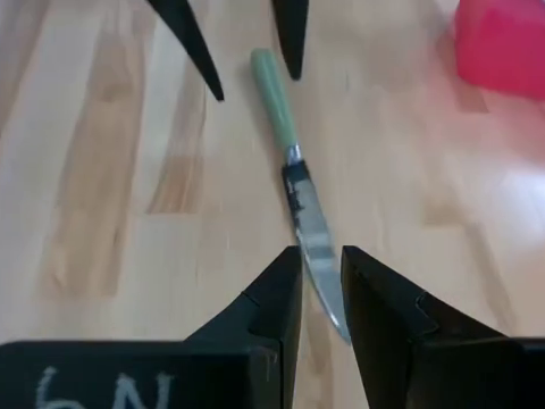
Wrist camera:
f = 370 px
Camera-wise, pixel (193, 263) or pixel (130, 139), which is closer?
pixel (193, 263)
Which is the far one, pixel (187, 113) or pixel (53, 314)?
pixel (187, 113)
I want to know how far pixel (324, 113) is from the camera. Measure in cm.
27.3 centimeters
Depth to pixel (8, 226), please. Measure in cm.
21.8 centimeters
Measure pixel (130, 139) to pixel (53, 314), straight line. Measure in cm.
11.7 centimeters
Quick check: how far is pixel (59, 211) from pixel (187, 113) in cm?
10.5 centimeters
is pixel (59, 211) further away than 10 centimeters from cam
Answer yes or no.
yes
